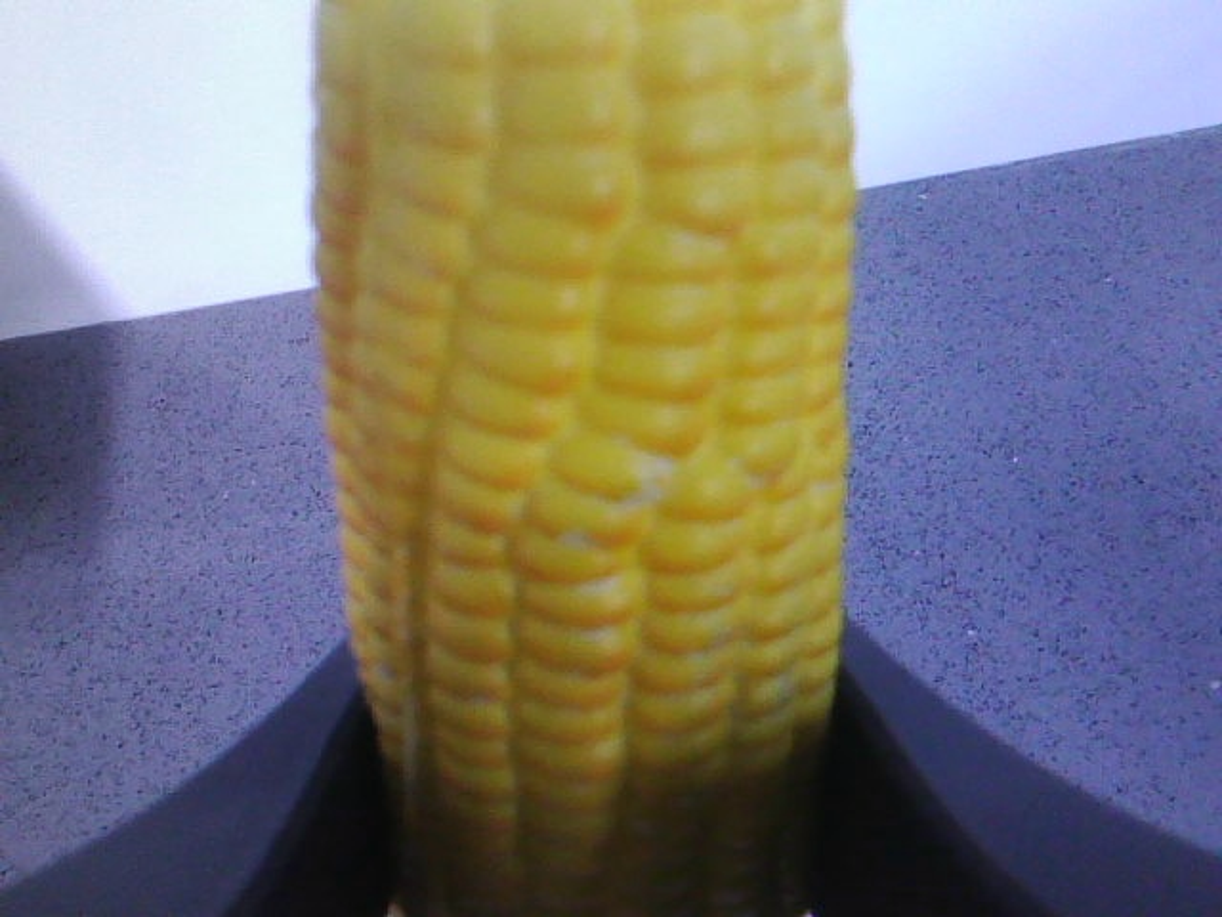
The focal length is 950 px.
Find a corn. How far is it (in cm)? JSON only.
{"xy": [583, 205], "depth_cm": 7.1}
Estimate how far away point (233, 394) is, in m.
0.514
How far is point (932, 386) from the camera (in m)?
0.459
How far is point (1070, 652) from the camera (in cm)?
39.8
